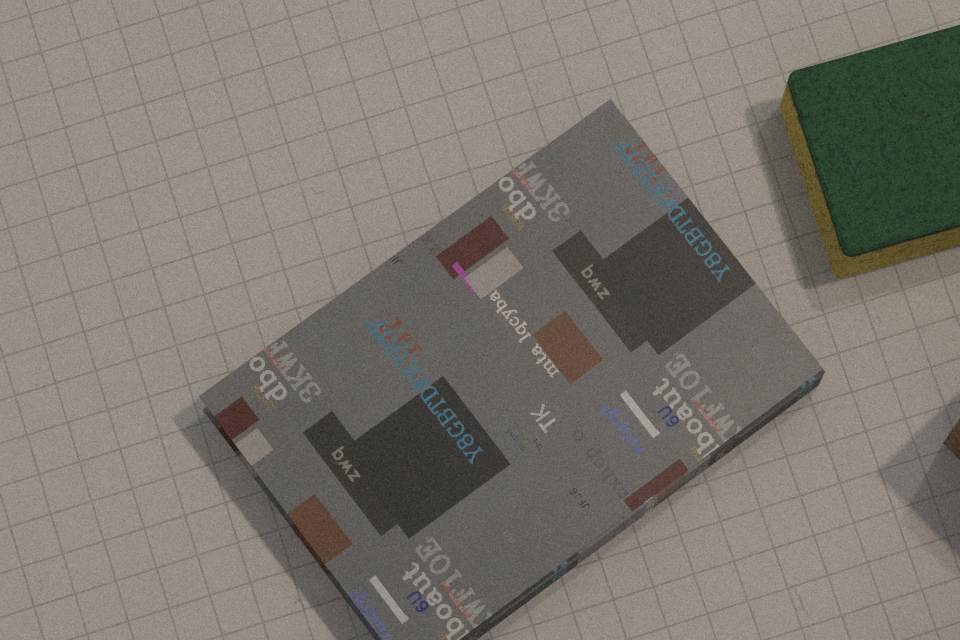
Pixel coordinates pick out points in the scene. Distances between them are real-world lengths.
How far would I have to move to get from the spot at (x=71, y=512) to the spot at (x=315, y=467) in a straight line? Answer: 0.09 m
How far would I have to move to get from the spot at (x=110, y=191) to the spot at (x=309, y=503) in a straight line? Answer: 0.14 m
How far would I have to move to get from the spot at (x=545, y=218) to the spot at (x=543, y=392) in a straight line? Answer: 0.06 m
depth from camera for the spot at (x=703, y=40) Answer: 1.35 m
